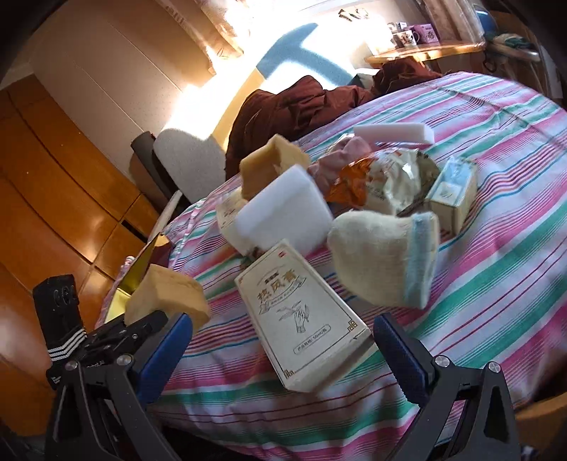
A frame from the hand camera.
How long would a straight line from the small box at [454, 192] to the pink-white sponge at [393, 133] be? Roughly 120 millimetres.
How long would a straight line from the surface at [326, 315] to the cream sock at [386, 255] be? Roughly 49 millimetres.
How long would a straight line from the surface at [343, 364] to the cream medicine box at [301, 319] be? Roughly 34 millimetres.
How long would a straight line from the snack bag at [383, 177] to the white sponge at [284, 213] be? Roughly 89 millimetres.
